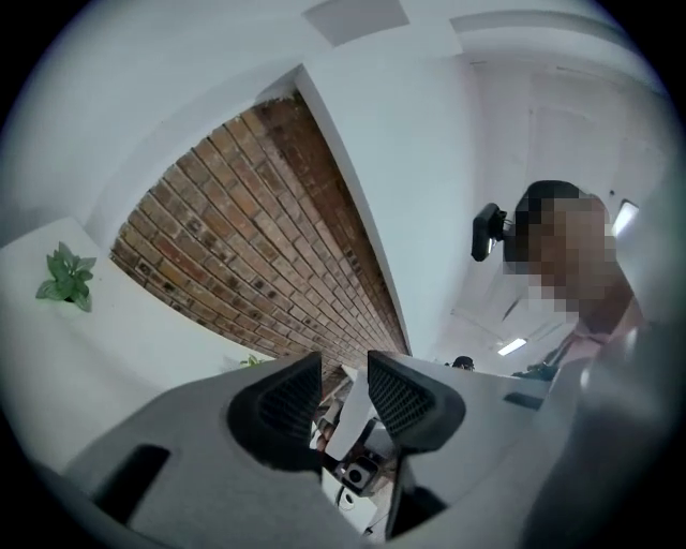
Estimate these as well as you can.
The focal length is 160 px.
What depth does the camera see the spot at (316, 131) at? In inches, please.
18.5in
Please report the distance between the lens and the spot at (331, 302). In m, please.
0.913m
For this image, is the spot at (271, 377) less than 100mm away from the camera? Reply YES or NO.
YES
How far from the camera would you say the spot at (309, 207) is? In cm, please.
59.8cm
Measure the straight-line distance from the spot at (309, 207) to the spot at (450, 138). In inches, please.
36.7in
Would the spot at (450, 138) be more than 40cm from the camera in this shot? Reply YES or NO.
YES
